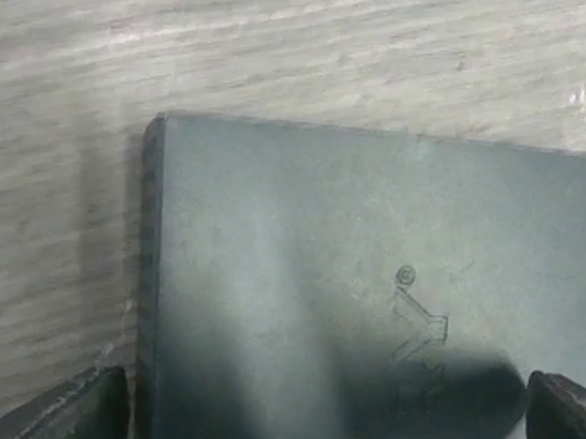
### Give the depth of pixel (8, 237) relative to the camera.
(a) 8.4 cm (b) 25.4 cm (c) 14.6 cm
c

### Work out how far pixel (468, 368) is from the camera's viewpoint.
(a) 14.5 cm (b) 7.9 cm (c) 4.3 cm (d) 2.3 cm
a

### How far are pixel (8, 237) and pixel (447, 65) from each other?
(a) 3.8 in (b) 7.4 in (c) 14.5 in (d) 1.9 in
a

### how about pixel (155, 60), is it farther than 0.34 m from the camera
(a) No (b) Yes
a

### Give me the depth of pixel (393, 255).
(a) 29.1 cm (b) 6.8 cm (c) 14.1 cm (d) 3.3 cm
c

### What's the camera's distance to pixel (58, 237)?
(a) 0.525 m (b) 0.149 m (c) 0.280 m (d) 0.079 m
b

